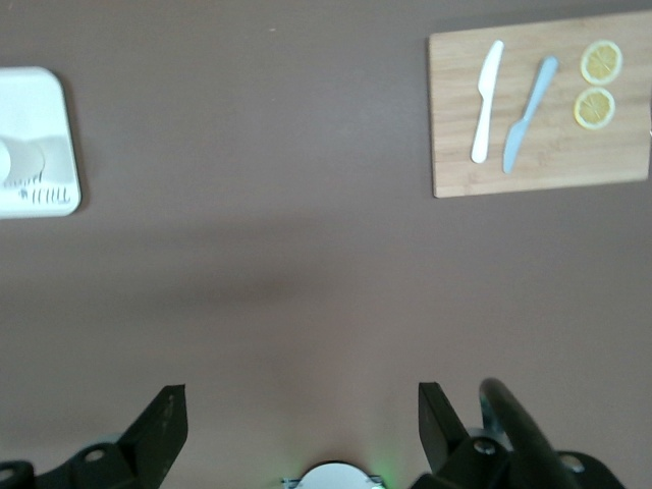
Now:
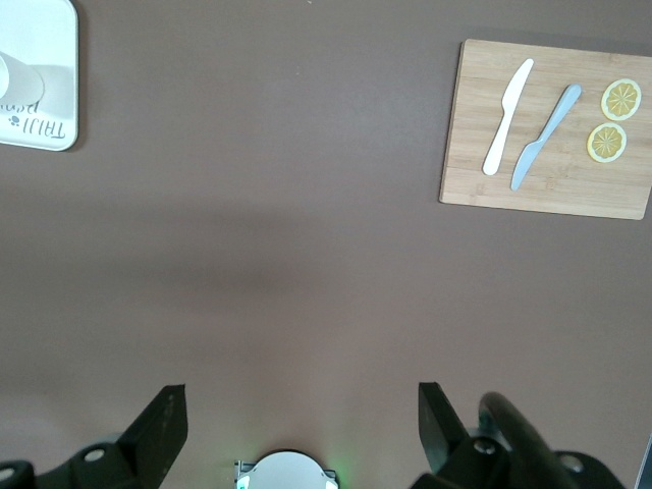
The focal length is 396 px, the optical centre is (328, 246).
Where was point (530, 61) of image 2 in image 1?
[499, 43]
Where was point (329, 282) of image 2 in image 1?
[340, 294]
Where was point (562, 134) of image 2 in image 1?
[547, 109]
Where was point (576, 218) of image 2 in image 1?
[576, 189]
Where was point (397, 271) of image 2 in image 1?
[405, 272]
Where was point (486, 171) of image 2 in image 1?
[475, 159]
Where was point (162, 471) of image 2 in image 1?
on the gripper
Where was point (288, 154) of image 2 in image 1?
[279, 178]
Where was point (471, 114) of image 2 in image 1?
[449, 106]
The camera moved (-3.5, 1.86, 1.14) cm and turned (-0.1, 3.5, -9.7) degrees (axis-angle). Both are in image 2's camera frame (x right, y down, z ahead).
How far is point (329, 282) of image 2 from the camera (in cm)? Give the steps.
Match in image 1: (340, 294)
Lens distortion: small
Corrected for the turn = (340, 294) rotated by (0.1, -3.5, 9.7) degrees = (308, 293)
Parallax in x = 308 - 329 = -21 px
Pixels from centre = 308 - 328 = -20 px
Depth = (focal length * move right - pixels from centre * move ahead) / parallax = (396 * (-3.5) - (-20) * 1.14) / (-21) = (-1386 - (-22.8)) / (-21) = -1363.2 / (-21) = 64.9 cm
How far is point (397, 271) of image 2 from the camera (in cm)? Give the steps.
Match in image 1: (405, 272)
Lens distortion: small
Corrected for the turn = (405, 272) rotated by (0.1, -3.5, 9.7) degrees = (375, 282)
Parallax in x = 375 - 397 = -22 px
Pixels from centre = 375 - 328 = 47 px
Depth = (focal length * move right - pixels from centre * move ahead) / parallax = (396 * (-3.5) - 47 * 1.14) / (-22) = (-1386 - 53.58) / (-22) = -1439.58 / (-22) = 65.4 cm
